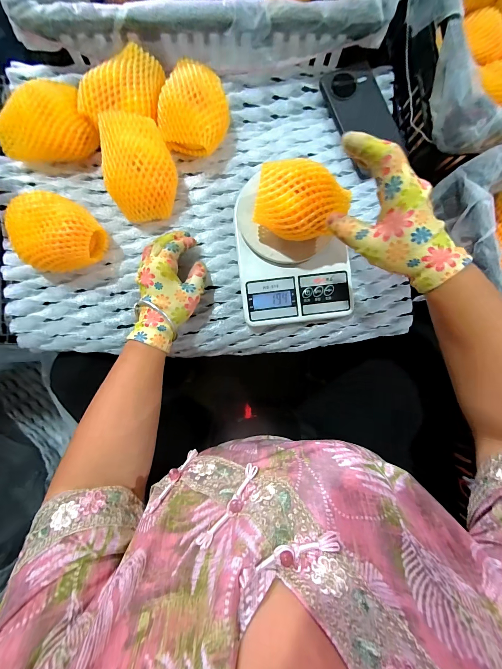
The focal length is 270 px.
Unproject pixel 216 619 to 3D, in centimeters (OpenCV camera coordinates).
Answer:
(-2.0, 16.1, 15.1)

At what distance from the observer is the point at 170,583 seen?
180 millimetres

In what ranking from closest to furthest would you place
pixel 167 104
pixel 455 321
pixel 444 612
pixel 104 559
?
pixel 444 612 → pixel 104 559 → pixel 455 321 → pixel 167 104

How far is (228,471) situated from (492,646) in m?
0.19

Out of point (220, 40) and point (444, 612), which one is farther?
point (220, 40)

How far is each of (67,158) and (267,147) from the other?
0.28 metres

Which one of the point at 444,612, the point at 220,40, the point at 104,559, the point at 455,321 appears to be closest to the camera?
the point at 444,612

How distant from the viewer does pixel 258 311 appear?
371 mm

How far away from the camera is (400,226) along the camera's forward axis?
0.793 feet

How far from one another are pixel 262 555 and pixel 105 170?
17.28 inches

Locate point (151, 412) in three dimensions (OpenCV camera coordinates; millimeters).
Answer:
(-119, 93, 321)

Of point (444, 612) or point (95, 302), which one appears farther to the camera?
point (95, 302)

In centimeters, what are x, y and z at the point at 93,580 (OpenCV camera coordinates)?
(-11.5, 18.1, 19.7)

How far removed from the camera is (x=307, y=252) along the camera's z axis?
36.1cm

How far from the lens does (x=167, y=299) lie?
333 mm

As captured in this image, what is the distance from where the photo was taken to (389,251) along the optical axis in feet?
0.83

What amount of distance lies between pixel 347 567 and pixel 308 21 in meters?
0.60

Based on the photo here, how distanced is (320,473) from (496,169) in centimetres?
43.0

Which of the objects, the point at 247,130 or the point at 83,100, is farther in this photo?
the point at 247,130

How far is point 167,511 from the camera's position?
0.22 meters

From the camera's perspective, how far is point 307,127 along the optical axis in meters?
0.40

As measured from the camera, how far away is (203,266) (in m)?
0.36

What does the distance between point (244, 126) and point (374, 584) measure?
1.759 ft
